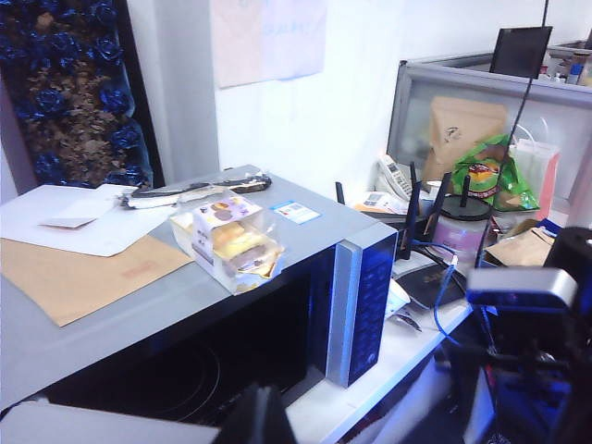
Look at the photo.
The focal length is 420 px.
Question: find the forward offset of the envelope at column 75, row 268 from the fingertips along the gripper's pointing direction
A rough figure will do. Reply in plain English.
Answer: About 29 centimetres.

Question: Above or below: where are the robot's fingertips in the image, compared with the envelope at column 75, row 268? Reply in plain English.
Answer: In the image, the robot's fingertips are below the envelope at column 75, row 268.

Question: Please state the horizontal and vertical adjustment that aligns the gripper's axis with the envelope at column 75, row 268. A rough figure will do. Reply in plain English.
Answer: Move the gripper 23 centimetres left and 17 centimetres down.

